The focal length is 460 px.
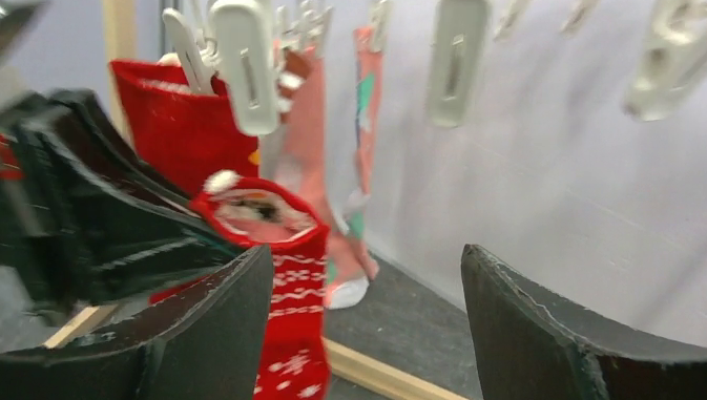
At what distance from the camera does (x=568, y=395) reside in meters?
0.07

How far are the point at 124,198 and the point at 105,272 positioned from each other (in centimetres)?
4.1

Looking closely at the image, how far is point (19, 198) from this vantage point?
0.645 feet

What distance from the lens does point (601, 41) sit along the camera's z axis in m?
0.49

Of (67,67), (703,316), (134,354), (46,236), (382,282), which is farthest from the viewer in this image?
(67,67)

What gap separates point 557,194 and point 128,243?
1.673 ft

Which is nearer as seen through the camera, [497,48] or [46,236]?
[46,236]

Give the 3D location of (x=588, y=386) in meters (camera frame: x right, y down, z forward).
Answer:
(0.033, 0.026, 0.061)

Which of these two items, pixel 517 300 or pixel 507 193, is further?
pixel 507 193

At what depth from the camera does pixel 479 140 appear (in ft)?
2.00

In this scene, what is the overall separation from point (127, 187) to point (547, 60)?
0.48 metres

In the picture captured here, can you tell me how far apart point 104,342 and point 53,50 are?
824 millimetres

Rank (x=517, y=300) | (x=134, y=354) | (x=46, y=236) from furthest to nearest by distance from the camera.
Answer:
1. (x=46, y=236)
2. (x=517, y=300)
3. (x=134, y=354)

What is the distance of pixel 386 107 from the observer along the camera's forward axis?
0.68 metres

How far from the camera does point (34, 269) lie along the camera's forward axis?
0.21 m

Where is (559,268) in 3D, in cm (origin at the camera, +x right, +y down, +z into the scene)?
(28.1, 9.3, 60.6)

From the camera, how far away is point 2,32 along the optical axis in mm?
178

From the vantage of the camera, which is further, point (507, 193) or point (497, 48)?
point (507, 193)

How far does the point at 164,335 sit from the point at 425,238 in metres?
0.65

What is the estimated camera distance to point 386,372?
53.6 cm

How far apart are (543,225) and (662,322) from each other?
187 millimetres

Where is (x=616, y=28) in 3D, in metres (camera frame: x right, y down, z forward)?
(0.286, -0.186, 0.479)

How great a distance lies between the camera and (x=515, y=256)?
0.64 meters
